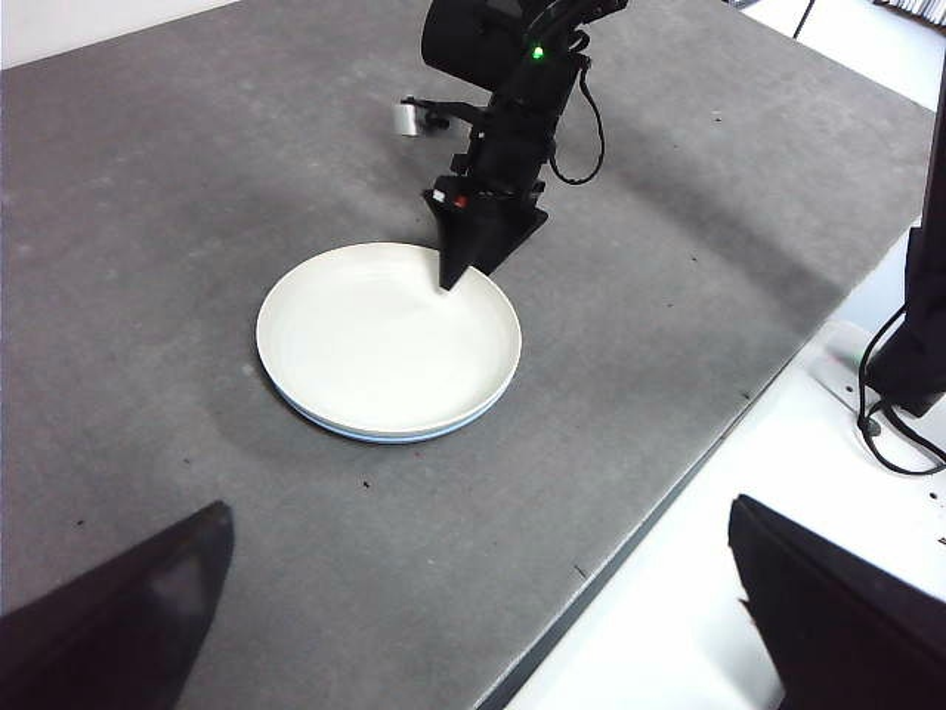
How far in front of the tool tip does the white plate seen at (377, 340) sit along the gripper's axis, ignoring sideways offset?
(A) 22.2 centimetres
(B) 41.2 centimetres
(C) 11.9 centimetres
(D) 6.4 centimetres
(B) 41.2 centimetres
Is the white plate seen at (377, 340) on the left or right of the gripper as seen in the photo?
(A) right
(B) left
(B) left
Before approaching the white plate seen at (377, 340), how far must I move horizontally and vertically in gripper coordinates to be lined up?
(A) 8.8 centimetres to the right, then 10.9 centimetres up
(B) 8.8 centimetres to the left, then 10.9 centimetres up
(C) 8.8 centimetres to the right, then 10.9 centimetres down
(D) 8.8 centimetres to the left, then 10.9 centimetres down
(D) 8.8 centimetres to the left, then 10.9 centimetres down
